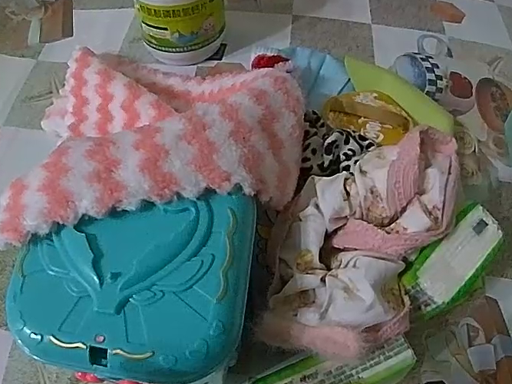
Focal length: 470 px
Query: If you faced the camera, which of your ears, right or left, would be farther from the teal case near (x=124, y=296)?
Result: Left
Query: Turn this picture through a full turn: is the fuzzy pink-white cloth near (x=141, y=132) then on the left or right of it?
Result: Left
